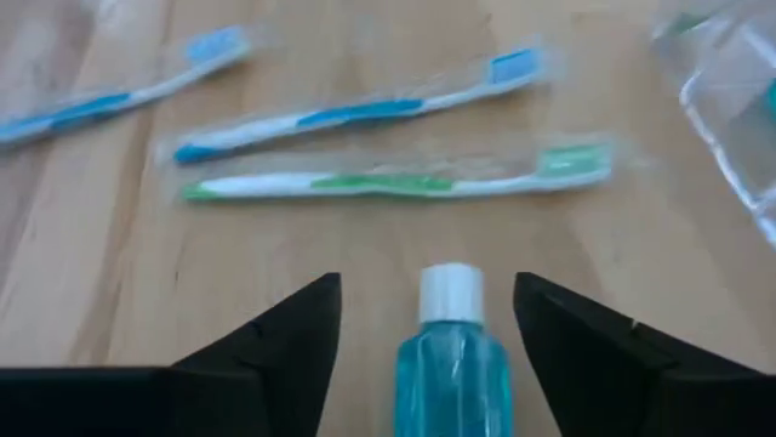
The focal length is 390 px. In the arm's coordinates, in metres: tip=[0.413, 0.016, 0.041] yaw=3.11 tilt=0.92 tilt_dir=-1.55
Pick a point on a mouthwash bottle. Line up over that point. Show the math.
Mouthwash bottle: at (451, 352)
Spot straight below the gripper: (427, 304)
Error right in the image ≈ 0.006 m
Error up in the image ≈ -0.016 m
Image right, in the arm's axes = (cos(yaw), sin(yaw)) = (cos(3.11), sin(3.11)) = (-1.000, 0.032)
Image up, in the arm's axes = (-sin(yaw), cos(yaw)) = (-0.032, -1.000)
Move = error right · image right + error up · image up = 0.006 · (-1.000, 0.032) + (-0.016) · (-0.032, -1.000) = (-0.005, 0.016) m
New position = tip + move = (0.413, 0.016) + (-0.005, 0.016) = (0.408, 0.032) m
Length of the move = √((-0.005)² + 0.016²) = 0.017 m
Lined up to begin with (within 0.02 m)? 0.017 < 0.02, so yes
